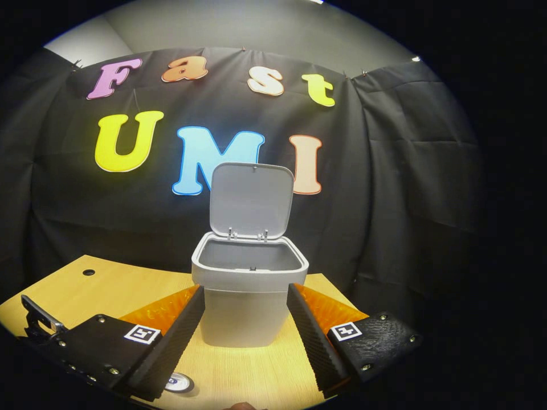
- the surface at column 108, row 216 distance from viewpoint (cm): 48.4
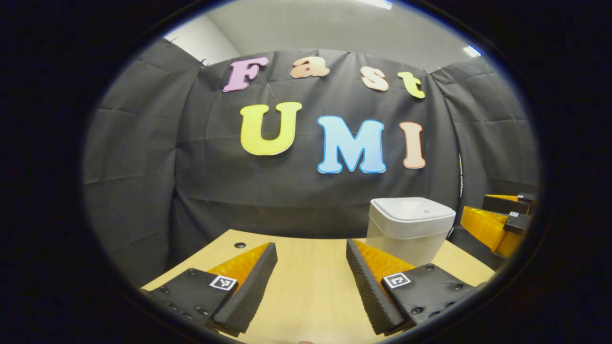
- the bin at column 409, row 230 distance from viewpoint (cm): 26.7
